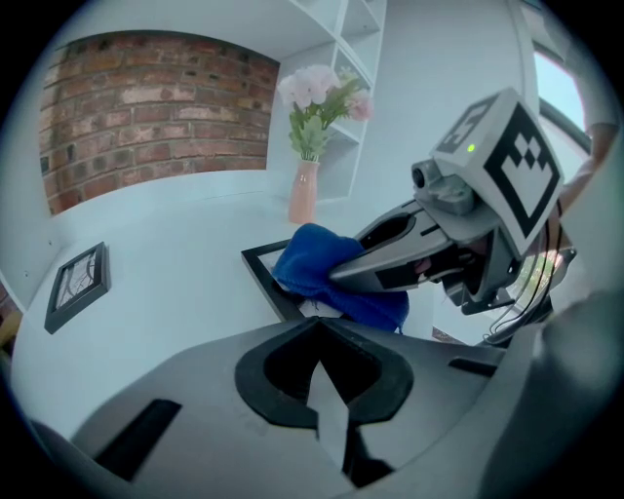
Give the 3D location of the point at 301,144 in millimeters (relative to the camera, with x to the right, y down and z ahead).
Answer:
(-22, -176, 222)

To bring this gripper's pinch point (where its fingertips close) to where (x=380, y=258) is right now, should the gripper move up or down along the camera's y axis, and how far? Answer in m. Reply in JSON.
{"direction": "up", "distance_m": 0.045}

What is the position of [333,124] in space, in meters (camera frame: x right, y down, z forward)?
(0.056, -0.362, 0.355)

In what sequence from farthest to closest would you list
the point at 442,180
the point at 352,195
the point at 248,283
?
the point at 352,195 → the point at 248,283 → the point at 442,180

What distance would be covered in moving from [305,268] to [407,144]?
0.951 metres

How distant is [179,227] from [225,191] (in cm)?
24.4

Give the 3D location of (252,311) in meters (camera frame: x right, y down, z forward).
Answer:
(-0.059, 0.061, 0.126)

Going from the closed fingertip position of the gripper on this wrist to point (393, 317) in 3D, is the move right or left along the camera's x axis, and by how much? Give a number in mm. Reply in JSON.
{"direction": "right", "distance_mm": 70}

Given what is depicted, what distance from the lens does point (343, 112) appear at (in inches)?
6.71

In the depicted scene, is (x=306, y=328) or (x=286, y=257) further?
(x=286, y=257)

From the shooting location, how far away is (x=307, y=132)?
185 millimetres

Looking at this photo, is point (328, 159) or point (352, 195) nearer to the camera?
point (328, 159)

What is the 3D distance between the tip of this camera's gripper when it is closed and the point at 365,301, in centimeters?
4.6

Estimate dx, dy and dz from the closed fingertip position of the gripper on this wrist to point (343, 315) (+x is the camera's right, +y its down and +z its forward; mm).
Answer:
(20, 13, 24)

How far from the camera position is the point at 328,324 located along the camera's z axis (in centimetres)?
9.5

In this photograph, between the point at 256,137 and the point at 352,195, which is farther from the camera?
the point at 352,195

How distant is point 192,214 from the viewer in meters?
0.276

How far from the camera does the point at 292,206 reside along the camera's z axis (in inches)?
11.77

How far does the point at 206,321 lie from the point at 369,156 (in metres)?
1.034

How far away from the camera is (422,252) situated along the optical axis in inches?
2.98

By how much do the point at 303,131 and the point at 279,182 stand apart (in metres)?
0.317

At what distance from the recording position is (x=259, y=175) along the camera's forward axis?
0.492 m

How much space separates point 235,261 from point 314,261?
115mm

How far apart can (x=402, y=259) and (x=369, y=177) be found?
89.2 centimetres

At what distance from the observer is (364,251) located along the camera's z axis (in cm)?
11.9

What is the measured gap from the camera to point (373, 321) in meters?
0.129

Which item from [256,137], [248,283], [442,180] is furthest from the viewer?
[256,137]
